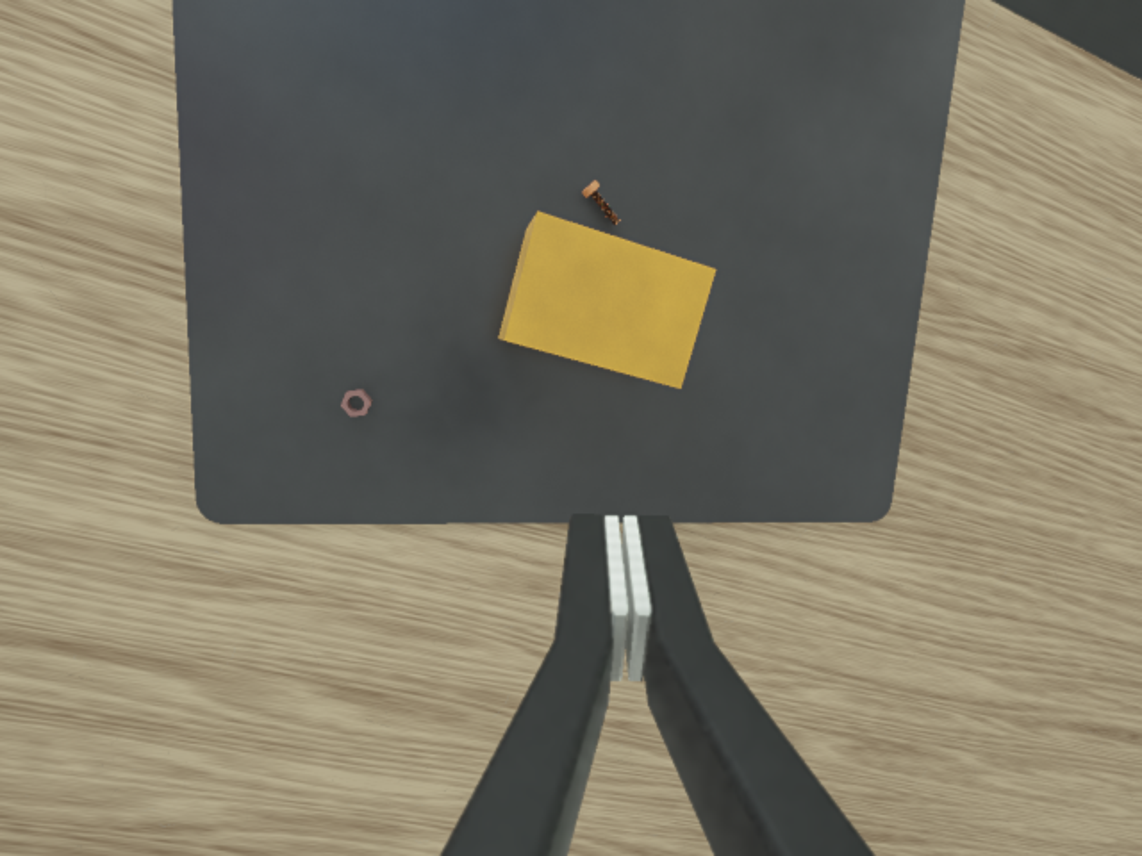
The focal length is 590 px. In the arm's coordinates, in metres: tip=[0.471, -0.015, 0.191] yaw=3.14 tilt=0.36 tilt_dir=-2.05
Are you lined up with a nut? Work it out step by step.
Nut: pixel (348, 407)
Going straight down, the gripper lands at: (516, 401)
Error right in the picture: about -0.087 m
Error up in the picture: about -0.002 m
Picture right, in the arm's axes = (cos(yaw), sin(yaw)) = (cos(3.14), sin(3.14)) = (-1.000, 0.002)
Picture up, in the arm's axes = (-sin(yaw), cos(yaw)) = (-0.002, -1.000)
Move = error right * picture right + error up * picture up = -0.087 * (-1.000, 0.002) + (-0.002) * (-0.002, -1.000) = (0.087, 0.002) m
New position = tip + move = (0.471, -0.015) + (0.087, 0.002) = (0.558, -0.013) m
Length of the move = sqrt(0.087^2 + 0.002^2) = 0.087 m
Lined up (within 0.02 m)? 0.087 >= 0.02, so no
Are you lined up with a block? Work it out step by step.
Block: pixel (605, 300)
Going straight down, the gripper lands at: (516, 401)
Error right in the picture: about 0.037 m
Error up in the picture: about 0.053 m
Picture right, in the arm's axes = (cos(yaw), sin(yaw)) = (cos(3.14), sin(3.14)) = (-1.000, 0.002)
Picture up, in the arm's axes = (-sin(yaw), cos(yaw)) = (-0.002, -1.000)
Move = error right * picture right + error up * picture up = 0.037 * (-1.000, 0.002) + 0.053 * (-0.002, -1.000) = (-0.037, -0.053) m
New position = tip + move = (0.471, -0.015) + (-0.037, -0.053) = (0.434, -0.068) m
Length of the move = sqrt((-0.037)^2 + (-0.053)^2) = 0.065 m
Lined up (within 0.02 m)? 0.065 >= 0.02, so no
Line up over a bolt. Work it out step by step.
Bolt: pixel (600, 202)
Going straight down, the gripper lands at: (516, 401)
Error right in the picture: about 0.043 m
Error up in the picture: about 0.106 m
Picture right, in the arm's axes = (cos(yaw), sin(yaw)) = (cos(3.14), sin(3.14)) = (-1.000, 0.002)
Picture up, in the arm's axes = (-sin(yaw), cos(yaw)) = (-0.002, -1.000)
Move = error right * picture right + error up * picture up = 0.043 * (-1.000, 0.002) + 0.106 * (-0.002, -1.000) = (-0.043, -0.106) m
New position = tip + move = (0.471, -0.015) + (-0.043, -0.106) = (0.428, -0.121) m
Length of the move = sqrt((-0.043)^2 + (-0.106)^2) = 0.114 m
Already lined up (within 0.02 m)? 0.114 >= 0.02, so no
